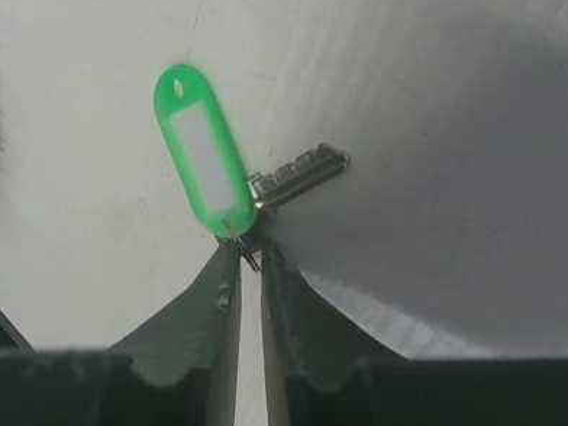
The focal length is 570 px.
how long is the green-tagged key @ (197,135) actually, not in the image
4.9 centimetres.
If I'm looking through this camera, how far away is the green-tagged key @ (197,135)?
15.4 centimetres.
